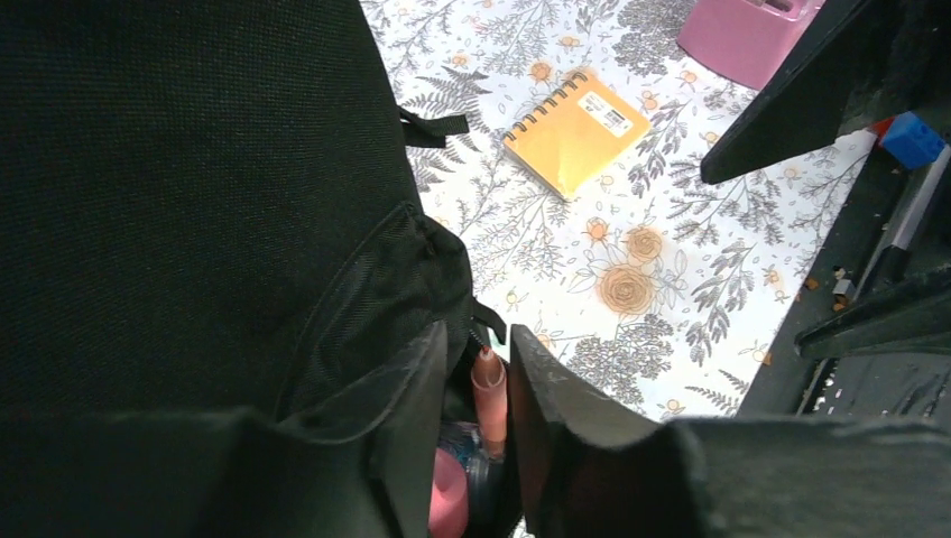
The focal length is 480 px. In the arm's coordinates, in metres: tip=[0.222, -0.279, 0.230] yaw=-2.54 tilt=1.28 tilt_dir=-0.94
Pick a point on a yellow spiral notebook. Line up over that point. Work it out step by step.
Yellow spiral notebook: pixel (569, 139)
Spot straight below the gripper: (504, 418)
Error right in the image ≈ 0.060 m
Error up in the image ≈ 0.227 m
Image right, in the arm's axes = (cos(yaw), sin(yaw)) = (cos(-2.54), sin(-2.54)) = (-0.824, -0.566)
Image up, in the arm's axes = (-sin(yaw), cos(yaw)) = (0.566, -0.824)
Move = error right × image right + error up × image up = 0.060 × (-0.824, -0.566) + 0.227 × (0.566, -0.824) = (0.079, -0.221) m
New position = tip + move = (0.222, -0.279) + (0.079, -0.221) = (0.301, -0.500) m
Length of the move = √(0.079² + (-0.221)²) = 0.235 m
Lined up before the move (within 0.02 m)? 0.235 ≥ 0.02, so no
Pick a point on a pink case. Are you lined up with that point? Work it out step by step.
Pink case: pixel (741, 34)
Spot straight below the gripper: (504, 418)
Error right in the image ≈ 0.207 m
Error up in the image ≈ 0.302 m
Image right, in the arm's axes = (cos(yaw), sin(yaw)) = (cos(-2.54), sin(-2.54)) = (-0.824, -0.566)
Image up, in the arm's axes = (-sin(yaw), cos(yaw)) = (0.566, -0.824)
Move = error right × image right + error up × image up = 0.207 × (-0.824, -0.566) + 0.302 × (0.566, -0.824) = (0.000, -0.366) m
New position = tip + move = (0.222, -0.279) + (0.000, -0.366) = (0.222, -0.645) m
Length of the move = √(0.000² + (-0.366)²) = 0.366 m
Lined up (within 0.02 m)? 0.366 ≥ 0.02, so no
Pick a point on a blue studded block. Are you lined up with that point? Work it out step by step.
Blue studded block: pixel (913, 142)
Spot straight below the gripper: (504, 418)
Error right in the image ≈ 0.311 m
Error up in the image ≈ 0.190 m
Image right, in the arm's axes = (cos(yaw), sin(yaw)) = (cos(-2.54), sin(-2.54)) = (-0.824, -0.566)
Image up, in the arm's axes = (-sin(yaw), cos(yaw)) = (0.566, -0.824)
Move = error right × image right + error up × image up = 0.311 × (-0.824, -0.566) + 0.190 × (0.566, -0.824) = (-0.149, -0.333) m
New position = tip + move = (0.222, -0.279) + (-0.149, -0.333) = (0.073, -0.612) m
Length of the move = √((-0.149)² + (-0.333)²) = 0.365 m
Lined up (within 0.02 m)? 0.365 ≥ 0.02, so no
